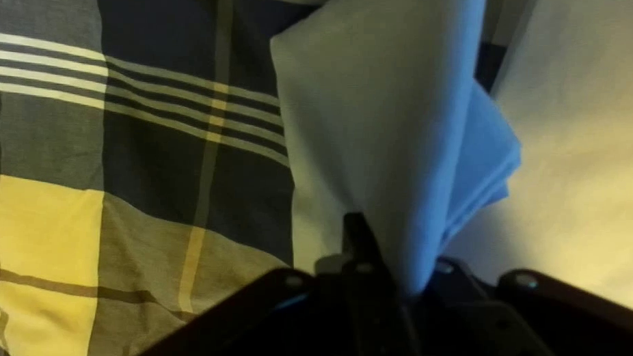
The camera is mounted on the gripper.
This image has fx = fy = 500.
Is it the case that point (402,234) lies farther from the camera than point (139,278)? Reply YES or NO.
=> NO
In this picture, how far from the camera is point (56,146)?
=> 33.2 centimetres or so.
Could you check if point (138,303) is closer to the camera than 60 centimetres? Reply YES or NO.
=> YES
Relative to the camera, is point (233,11) farther off than point (111,242)? Reply YES or NO.
=> NO
For this image, is point (198,244) less than 50 centimetres away from the camera? Reply YES or NO.
=> YES
Estimate the true distance between point (402,234) and point (198,244).
=> That's roughly 22.8 centimetres.
